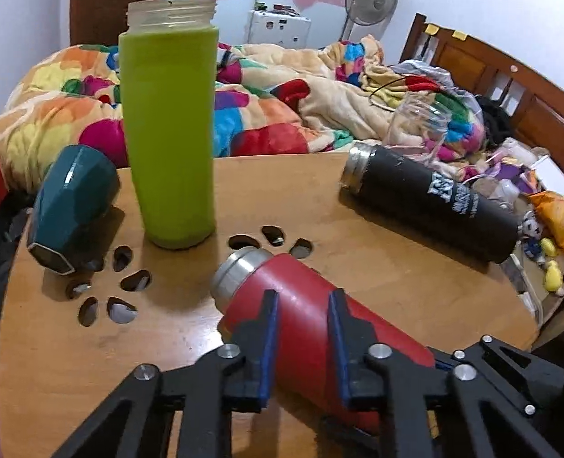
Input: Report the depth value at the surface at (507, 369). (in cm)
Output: approximately 11.3 centimeters
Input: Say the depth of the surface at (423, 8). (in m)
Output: approximately 1.140 meters
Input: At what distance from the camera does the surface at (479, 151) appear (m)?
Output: approximately 0.719 meters
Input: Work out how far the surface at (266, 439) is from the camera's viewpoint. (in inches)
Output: approximately 5.1 inches
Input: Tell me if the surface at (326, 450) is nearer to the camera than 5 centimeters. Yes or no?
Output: no
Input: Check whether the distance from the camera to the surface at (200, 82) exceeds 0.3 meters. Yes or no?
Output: no
